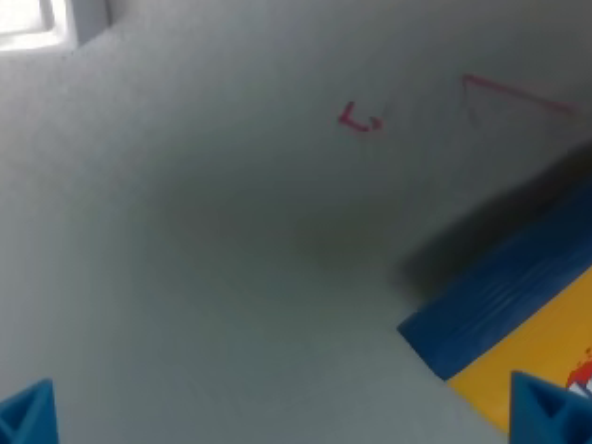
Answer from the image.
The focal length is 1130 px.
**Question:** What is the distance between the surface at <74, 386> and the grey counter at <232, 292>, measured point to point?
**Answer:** 6.1 centimetres

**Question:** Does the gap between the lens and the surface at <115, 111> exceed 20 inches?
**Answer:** no

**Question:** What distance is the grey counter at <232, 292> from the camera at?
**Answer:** 35.0 centimetres

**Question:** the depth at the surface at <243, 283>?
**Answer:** 34.9 centimetres

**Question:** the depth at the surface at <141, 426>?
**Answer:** 36.7 centimetres

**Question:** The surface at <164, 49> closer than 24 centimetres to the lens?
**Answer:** no

